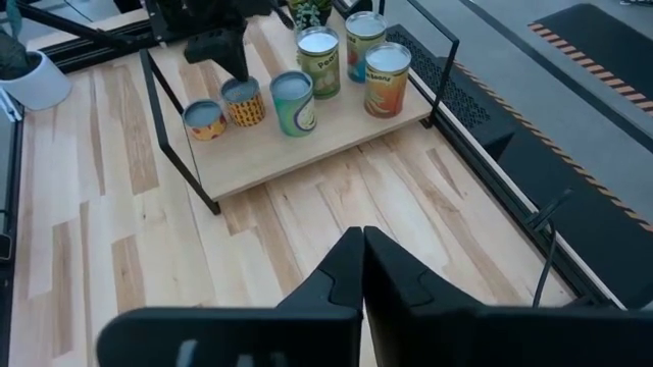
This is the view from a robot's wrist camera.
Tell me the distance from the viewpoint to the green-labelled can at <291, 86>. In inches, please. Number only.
20.3
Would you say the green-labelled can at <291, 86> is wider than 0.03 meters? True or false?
true
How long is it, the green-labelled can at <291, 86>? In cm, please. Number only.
10.0
